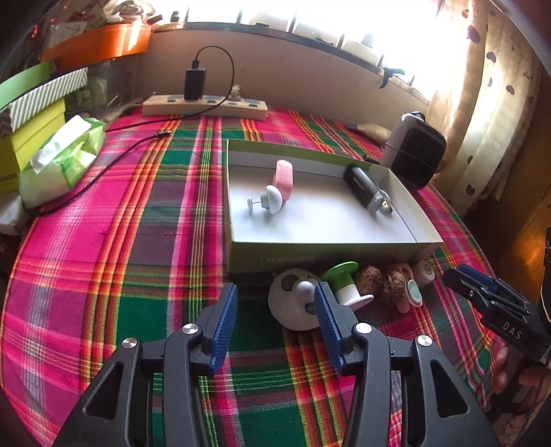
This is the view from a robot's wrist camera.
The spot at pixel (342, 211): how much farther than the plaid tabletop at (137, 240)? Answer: Around 0.087 m deeper.
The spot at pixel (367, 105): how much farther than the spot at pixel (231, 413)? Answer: Around 0.428 m deeper.
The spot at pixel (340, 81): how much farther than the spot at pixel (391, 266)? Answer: Around 0.289 m deeper.
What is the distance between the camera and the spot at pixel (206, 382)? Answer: Approximately 0.098 m.
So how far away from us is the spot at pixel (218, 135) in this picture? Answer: Somewhere near 0.292 m.
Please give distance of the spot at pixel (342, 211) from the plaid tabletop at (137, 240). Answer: About 0.211 m, straight-line.
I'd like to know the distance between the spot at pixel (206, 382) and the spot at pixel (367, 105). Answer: Estimated: 0.713 m.
